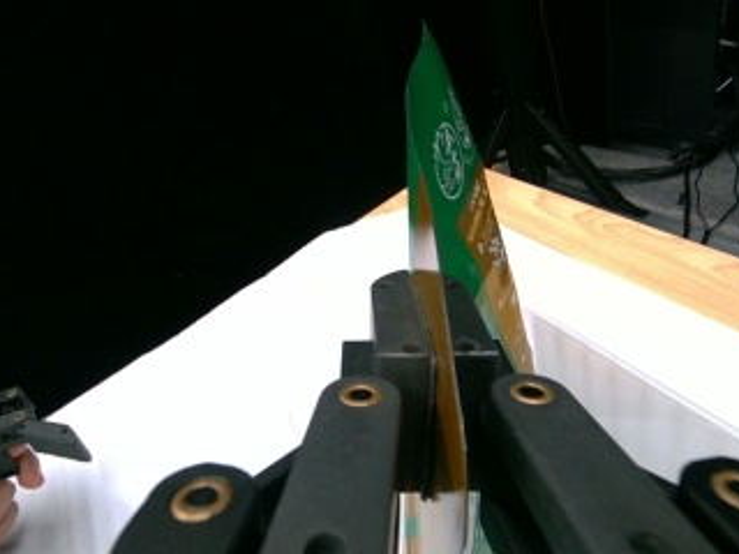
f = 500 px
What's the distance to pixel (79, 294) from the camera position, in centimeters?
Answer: 113.7cm
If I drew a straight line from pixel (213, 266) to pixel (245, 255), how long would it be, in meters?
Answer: 0.087m
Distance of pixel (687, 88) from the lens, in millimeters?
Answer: 1382mm
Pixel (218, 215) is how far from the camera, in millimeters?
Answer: 1223mm
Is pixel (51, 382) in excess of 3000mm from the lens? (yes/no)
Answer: no
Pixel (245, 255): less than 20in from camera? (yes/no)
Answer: no
